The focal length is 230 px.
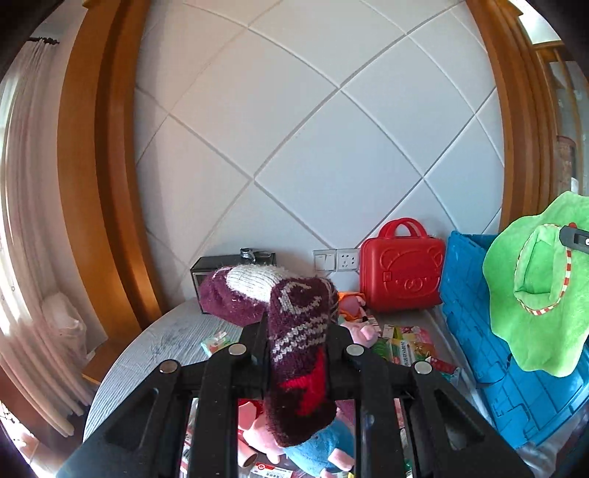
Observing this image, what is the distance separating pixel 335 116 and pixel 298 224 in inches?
14.69

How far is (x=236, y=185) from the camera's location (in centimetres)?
68.7

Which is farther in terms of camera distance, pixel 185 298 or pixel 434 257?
pixel 185 298

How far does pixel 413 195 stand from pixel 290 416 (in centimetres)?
79.0

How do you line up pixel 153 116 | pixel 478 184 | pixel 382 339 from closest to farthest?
pixel 382 339 → pixel 153 116 → pixel 478 184

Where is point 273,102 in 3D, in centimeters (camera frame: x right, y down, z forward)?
(-6.3, -45.4, 59.2)

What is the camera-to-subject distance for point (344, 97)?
58.3 centimetres

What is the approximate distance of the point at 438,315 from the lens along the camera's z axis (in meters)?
0.595

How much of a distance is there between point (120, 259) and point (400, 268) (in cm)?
93.9

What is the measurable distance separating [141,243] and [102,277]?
251 mm

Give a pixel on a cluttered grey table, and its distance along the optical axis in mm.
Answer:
(177, 338), 597 mm

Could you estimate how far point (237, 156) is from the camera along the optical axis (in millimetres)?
654

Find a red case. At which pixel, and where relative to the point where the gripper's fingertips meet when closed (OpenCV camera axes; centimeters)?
(401,272), offset (31.3, 3.3, 47.0)

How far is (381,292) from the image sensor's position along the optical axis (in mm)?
607

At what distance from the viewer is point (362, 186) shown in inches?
26.97

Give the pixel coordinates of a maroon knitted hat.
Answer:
[302, 353]

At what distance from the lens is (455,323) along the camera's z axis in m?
0.449

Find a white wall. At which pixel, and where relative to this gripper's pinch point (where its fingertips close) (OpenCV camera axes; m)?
(331, 147), offset (0.118, -0.349, 0.514)

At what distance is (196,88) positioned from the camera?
56.1 cm

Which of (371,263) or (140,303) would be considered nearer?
(371,263)

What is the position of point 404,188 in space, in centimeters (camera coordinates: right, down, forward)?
(37.5, -20.7, 68.2)
